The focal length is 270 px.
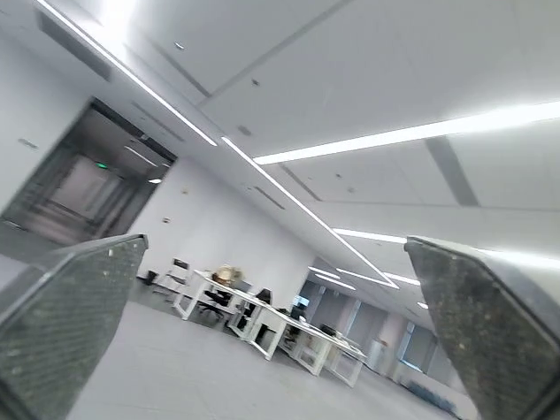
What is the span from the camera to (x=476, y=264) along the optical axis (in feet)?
0.210

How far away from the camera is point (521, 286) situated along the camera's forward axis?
0.187ft

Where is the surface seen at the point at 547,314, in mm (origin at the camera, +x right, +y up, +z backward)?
(52, -20, -51)

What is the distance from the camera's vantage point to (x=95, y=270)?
6.7 cm

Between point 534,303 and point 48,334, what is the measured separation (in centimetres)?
9.6

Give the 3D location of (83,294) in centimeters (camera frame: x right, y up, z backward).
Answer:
(-4.6, -2.0, -6.2)

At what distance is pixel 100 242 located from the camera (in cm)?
7.4

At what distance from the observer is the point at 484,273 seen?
6.2cm

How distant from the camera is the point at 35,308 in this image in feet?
0.156

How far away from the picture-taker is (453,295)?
2.73 inches

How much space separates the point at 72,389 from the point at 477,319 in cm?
9.5

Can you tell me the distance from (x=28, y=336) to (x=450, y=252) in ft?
0.312

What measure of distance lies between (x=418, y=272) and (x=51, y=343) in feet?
0.316

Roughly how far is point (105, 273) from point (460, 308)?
93mm

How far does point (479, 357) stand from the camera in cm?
6.1

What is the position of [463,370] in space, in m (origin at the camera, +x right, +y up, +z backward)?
(0.047, -0.041, -0.066)

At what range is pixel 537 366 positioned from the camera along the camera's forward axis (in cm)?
4.9
